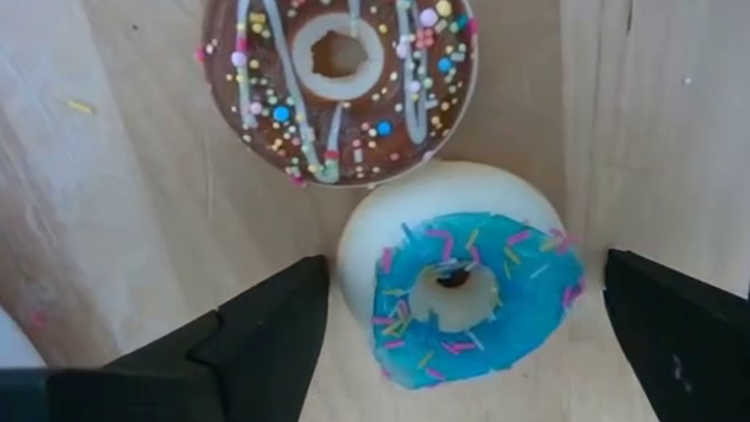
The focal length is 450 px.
<question>Approaching the blue sprinkled donut at column 457, row 280 to sweep it apart from the dark brown drizzled donut at column 335, row 56: come at it from the left or right, in camera terms?</question>
<answer>Left</answer>
<question>If I put my fingers on the right side of the blue sprinkled donut at column 457, row 280, from the camera's view, are they between the blue sprinkled donut at column 457, row 280 and the dark brown drizzled donut at column 335, row 56?</question>
<answer>No</answer>
<question>Taking image rows numbered from the bottom, is the row of the blue sprinkled donut at column 457, row 280 minus the row of the dark brown drizzled donut at column 335, row 56 positive or negative?</question>
<answer>Negative</answer>
